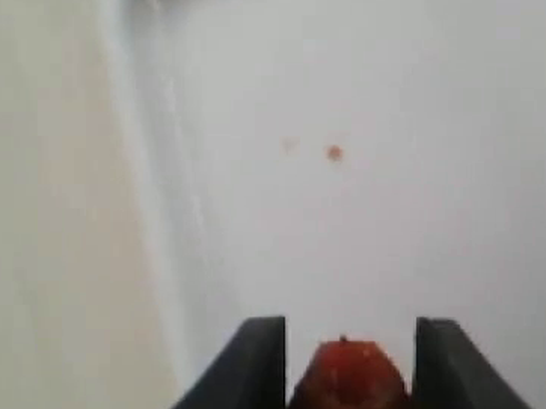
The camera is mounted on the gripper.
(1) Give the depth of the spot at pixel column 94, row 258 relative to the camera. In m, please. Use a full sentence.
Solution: In camera coordinates, the spot at pixel column 94, row 258 has a depth of 0.215 meters.
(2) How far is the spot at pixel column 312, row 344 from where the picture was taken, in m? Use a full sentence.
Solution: The spot at pixel column 312, row 344 is at a depth of 0.190 meters.
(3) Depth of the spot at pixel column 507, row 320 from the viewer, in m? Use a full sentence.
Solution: From the lens, the spot at pixel column 507, row 320 is about 0.170 meters away.
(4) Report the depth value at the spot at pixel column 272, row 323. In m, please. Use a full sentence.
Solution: The spot at pixel column 272, row 323 sits 0.114 meters from the camera.
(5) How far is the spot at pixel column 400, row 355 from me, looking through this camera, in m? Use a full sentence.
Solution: The distance between the lens and the spot at pixel column 400, row 355 is 0.181 meters.
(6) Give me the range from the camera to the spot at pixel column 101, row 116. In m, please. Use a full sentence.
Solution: The depth of the spot at pixel column 101, row 116 is 0.210 meters.
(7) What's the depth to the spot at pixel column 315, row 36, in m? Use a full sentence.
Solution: The camera sees the spot at pixel column 315, row 36 at a depth of 0.183 meters.
